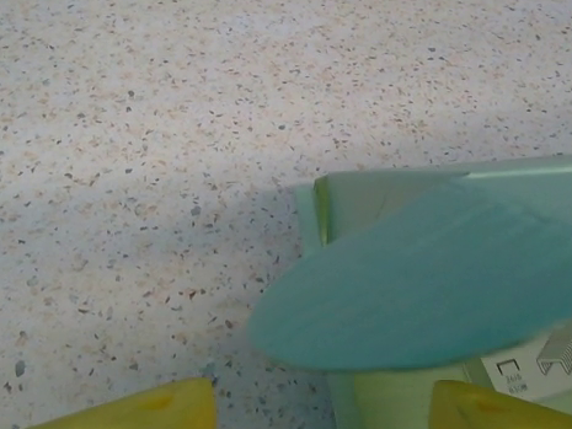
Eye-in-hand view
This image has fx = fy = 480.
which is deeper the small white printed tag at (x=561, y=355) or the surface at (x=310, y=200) The surface at (x=310, y=200).
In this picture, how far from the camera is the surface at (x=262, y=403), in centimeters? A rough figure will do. Approximately 16 centimeters.
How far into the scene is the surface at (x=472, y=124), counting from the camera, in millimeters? Approximately 241 millimeters.
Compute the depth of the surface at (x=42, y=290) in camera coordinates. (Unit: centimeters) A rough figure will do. Approximately 18 centimeters.
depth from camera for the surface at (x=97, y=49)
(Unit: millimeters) Approximately 271 millimeters.
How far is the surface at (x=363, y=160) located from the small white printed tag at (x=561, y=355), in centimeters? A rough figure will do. Approximately 12 centimeters.
